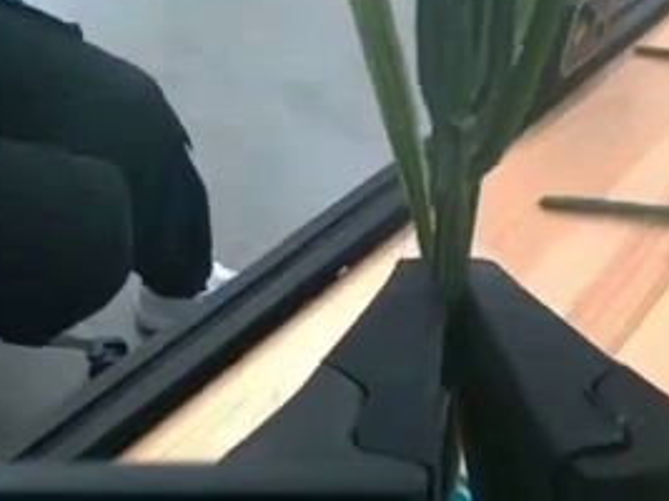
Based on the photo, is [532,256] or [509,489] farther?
[532,256]

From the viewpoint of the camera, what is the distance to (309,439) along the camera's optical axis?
6.4 cm

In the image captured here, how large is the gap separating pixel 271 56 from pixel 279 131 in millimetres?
230

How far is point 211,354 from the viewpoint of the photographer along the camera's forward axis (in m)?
0.293

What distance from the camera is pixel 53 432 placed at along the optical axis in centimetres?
26.9

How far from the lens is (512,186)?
1.195 feet

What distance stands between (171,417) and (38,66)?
0.559m

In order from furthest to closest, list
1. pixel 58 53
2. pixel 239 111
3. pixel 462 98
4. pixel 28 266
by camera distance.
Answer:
pixel 239 111, pixel 58 53, pixel 28 266, pixel 462 98

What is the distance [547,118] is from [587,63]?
0.138 ft

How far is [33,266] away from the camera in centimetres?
68.1

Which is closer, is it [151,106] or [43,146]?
[43,146]

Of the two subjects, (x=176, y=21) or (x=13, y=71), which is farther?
(x=176, y=21)

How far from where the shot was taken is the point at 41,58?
750mm

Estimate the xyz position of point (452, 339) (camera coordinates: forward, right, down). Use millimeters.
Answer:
(93, 13, 10)

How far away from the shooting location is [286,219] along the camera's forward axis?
1.408 m

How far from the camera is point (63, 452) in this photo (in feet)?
0.869

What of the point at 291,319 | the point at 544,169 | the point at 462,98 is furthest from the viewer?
the point at 544,169

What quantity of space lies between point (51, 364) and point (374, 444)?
1.232m

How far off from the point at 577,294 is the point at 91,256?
0.485 meters

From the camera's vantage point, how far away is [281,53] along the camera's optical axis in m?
1.691

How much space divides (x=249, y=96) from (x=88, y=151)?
0.865 metres

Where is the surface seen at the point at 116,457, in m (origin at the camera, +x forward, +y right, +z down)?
(0.274, -0.071, 0.066)

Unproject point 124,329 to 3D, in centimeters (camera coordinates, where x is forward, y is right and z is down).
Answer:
(119.2, -30.0, 11.0)
